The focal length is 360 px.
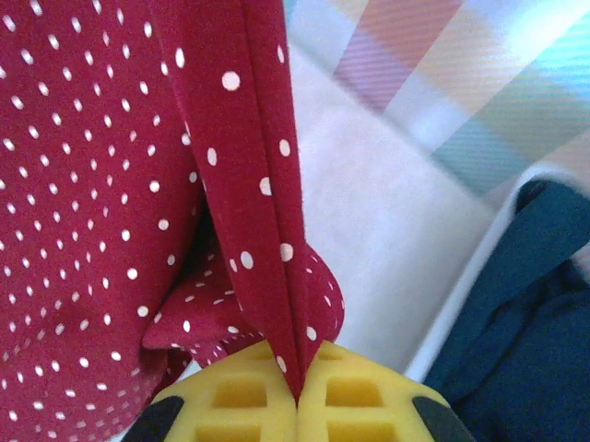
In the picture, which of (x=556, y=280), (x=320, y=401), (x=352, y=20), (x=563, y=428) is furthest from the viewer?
(x=352, y=20)

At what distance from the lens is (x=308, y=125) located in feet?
1.509

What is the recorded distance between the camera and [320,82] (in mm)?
492

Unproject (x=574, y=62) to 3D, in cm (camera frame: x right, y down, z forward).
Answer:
(25.8, -14.6, 32.6)

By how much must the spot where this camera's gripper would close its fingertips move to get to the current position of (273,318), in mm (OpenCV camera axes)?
(-5, -17, -25)

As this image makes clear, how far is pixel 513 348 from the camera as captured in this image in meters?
0.320

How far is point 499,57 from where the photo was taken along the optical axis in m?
0.361

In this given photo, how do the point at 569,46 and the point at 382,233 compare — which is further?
the point at 382,233

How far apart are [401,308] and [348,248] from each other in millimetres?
88

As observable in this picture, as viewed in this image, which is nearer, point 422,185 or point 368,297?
point 368,297

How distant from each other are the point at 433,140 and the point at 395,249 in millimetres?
161

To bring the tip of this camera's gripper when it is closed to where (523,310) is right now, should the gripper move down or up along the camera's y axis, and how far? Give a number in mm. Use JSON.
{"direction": "down", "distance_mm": 48}

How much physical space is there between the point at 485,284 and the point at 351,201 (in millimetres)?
179

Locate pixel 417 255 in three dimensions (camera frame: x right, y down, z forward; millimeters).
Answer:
(149, 39, 427)

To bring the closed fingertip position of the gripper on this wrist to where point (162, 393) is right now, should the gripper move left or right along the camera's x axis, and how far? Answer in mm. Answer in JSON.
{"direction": "left", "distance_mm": 25}

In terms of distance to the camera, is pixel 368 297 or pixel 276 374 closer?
pixel 276 374

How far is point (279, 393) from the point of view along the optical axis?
65 mm

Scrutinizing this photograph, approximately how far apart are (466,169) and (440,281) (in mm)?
157

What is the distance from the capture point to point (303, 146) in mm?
446

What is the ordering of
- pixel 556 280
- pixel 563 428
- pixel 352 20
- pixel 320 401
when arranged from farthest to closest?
pixel 352 20 > pixel 556 280 > pixel 563 428 > pixel 320 401

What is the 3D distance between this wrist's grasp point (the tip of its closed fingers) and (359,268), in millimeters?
319

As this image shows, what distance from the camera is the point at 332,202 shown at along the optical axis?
0.426 m

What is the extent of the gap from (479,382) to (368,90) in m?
0.366

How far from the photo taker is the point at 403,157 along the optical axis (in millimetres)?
478

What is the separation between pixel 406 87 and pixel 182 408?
464 mm

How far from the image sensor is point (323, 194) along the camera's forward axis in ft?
1.401

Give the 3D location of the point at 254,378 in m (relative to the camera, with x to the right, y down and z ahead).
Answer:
(-0.007, 0.031, 0.071)
